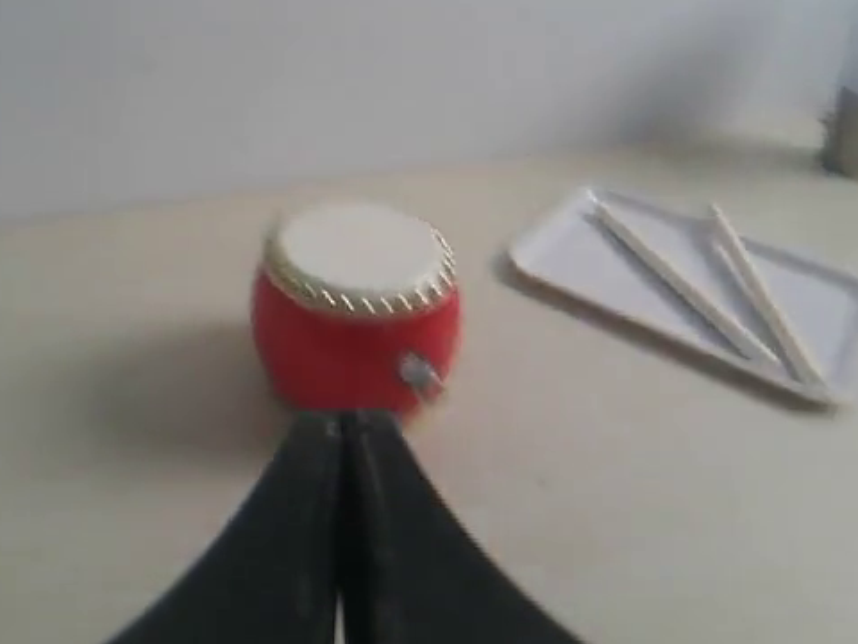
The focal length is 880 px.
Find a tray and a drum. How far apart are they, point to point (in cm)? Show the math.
Tray: at (846, 335), depth ≈ 67.5 cm
Drum: at (354, 306), depth ≈ 49.7 cm
Offset across the image ≈ 37.7 cm
Depth offset = 67.5 − 49.7 = 17.8 cm
Total distance = √(offset across the image² + depth offset²) = √(37.7² + 17.8²) = 41.7 cm
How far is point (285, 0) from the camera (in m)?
0.67
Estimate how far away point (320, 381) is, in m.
0.53
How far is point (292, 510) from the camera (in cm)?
8.8
